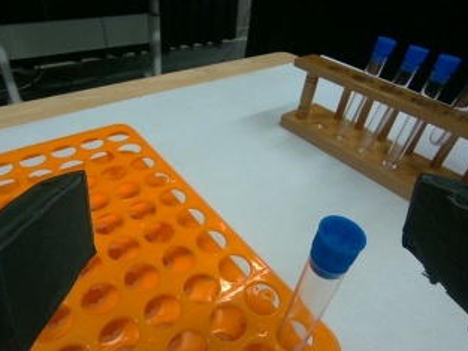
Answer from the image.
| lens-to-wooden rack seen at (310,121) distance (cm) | 39 |
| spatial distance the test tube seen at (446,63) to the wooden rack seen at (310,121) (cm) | 15 |
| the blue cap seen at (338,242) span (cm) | 2 |
